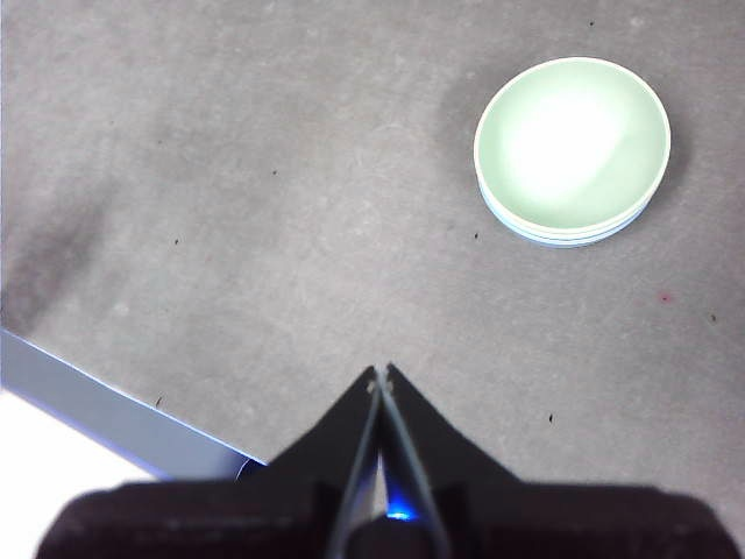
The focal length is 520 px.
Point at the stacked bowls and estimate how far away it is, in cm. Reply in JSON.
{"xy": [573, 153], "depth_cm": 44.0}
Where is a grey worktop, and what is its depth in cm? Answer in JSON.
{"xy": [233, 233], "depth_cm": 52.3}
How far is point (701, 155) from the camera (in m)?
0.447
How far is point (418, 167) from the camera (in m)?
0.500
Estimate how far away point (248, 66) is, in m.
0.574
